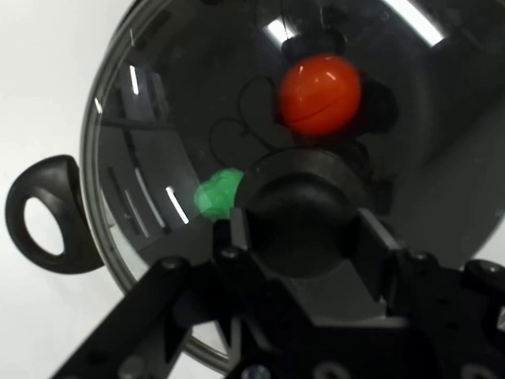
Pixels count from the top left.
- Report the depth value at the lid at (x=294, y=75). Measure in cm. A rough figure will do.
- 28 cm
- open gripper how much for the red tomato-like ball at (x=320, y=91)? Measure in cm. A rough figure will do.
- 6 cm
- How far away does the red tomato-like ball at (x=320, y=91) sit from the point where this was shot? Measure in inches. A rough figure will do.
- 11 in
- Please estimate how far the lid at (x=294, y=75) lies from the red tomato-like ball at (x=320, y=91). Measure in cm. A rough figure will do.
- 2 cm
